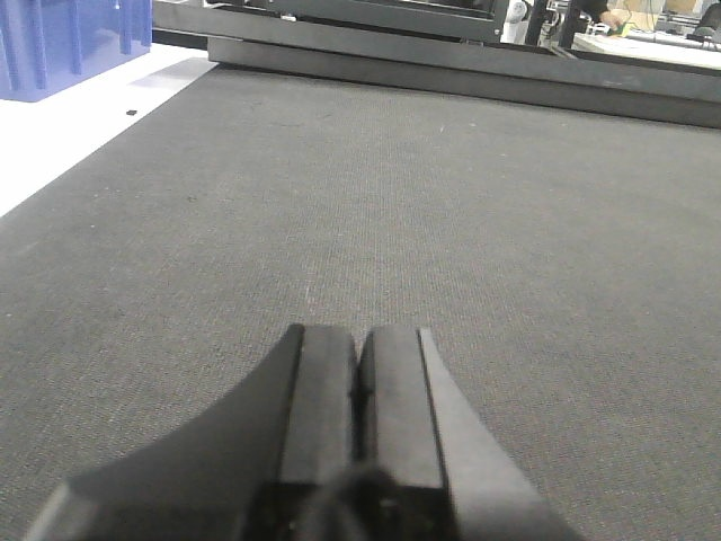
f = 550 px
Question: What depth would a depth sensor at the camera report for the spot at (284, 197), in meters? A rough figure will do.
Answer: ~0.51 m

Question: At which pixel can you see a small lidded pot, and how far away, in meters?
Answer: I don't see any small lidded pot in this image.

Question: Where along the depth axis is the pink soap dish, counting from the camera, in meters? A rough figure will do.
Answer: I can't answer that: there isn't a pink soap dish in the photo.

